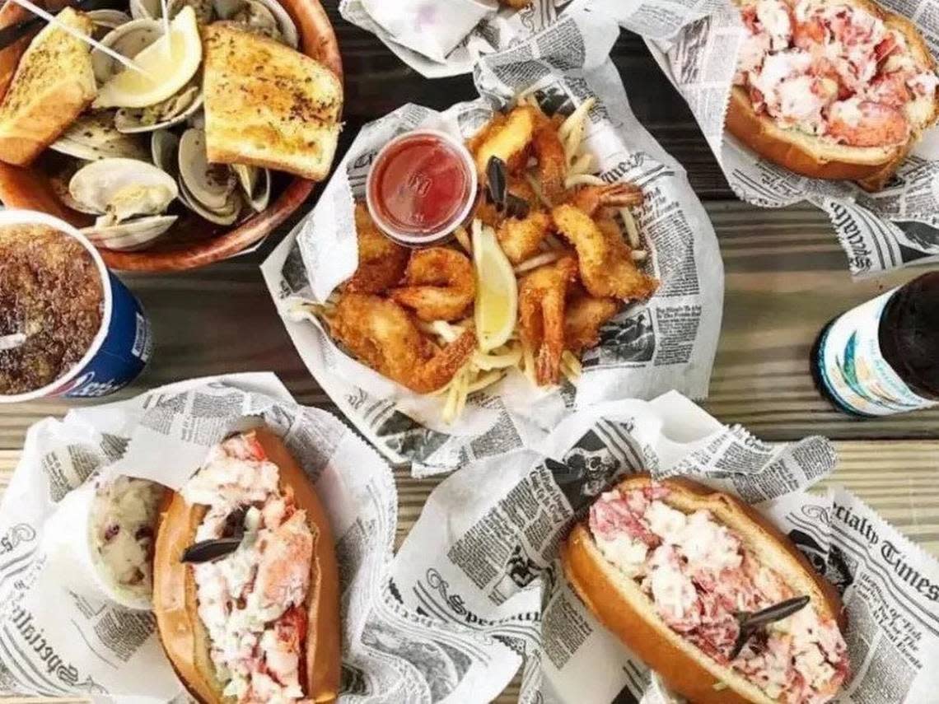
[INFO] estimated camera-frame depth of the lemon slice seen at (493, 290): 0.910 metres
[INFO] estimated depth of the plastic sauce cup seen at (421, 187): 0.909 metres
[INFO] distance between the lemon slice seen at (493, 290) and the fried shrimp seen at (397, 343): 0.063 metres
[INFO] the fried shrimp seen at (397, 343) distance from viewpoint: 0.891 metres
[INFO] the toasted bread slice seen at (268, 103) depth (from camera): 0.878 metres
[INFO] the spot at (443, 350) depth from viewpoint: 0.898 metres
